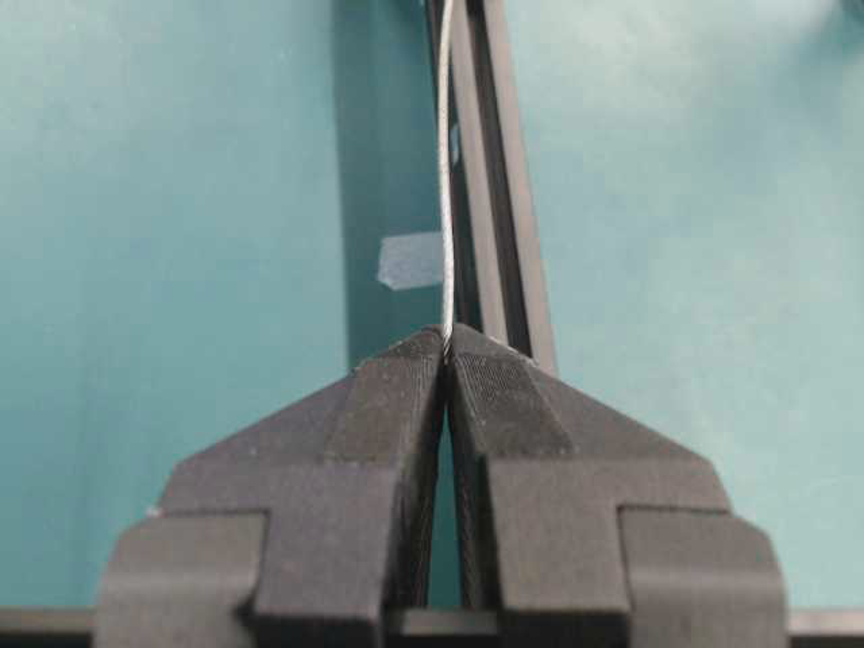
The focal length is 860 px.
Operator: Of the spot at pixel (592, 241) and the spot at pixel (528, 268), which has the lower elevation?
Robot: the spot at pixel (592, 241)
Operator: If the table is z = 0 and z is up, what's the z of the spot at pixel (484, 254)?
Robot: approximately 3.6 cm
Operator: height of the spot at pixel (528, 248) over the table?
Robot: approximately 3.5 cm
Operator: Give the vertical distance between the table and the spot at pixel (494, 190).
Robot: approximately 3.2 cm
